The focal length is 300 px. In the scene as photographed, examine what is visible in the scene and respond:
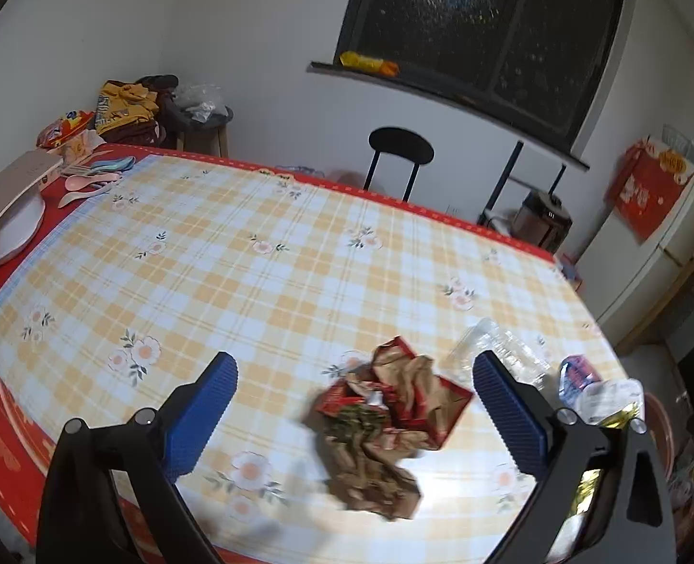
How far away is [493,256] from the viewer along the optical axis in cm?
55.9

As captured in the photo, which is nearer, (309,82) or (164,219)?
(164,219)

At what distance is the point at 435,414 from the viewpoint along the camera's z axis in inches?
10.03

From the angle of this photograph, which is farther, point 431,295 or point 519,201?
point 519,201

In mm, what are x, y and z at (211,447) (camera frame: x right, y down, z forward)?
(-130, 158, 228)

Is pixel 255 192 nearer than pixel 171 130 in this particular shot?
Yes

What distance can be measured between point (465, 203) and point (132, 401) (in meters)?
1.613

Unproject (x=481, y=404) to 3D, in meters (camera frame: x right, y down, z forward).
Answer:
(0.165, 0.153, 0.317)

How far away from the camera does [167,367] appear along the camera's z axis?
0.271m

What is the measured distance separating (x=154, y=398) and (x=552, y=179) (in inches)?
73.26

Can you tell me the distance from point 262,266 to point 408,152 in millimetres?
831

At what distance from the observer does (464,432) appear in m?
0.288

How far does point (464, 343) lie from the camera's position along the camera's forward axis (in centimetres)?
38.1

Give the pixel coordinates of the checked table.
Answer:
[241, 272]

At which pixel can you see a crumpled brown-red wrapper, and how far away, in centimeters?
(385, 422), 23.7 centimeters

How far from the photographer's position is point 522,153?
1.232 metres

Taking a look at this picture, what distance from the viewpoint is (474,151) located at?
1260 mm

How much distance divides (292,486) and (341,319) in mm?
210

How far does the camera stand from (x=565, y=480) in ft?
0.136
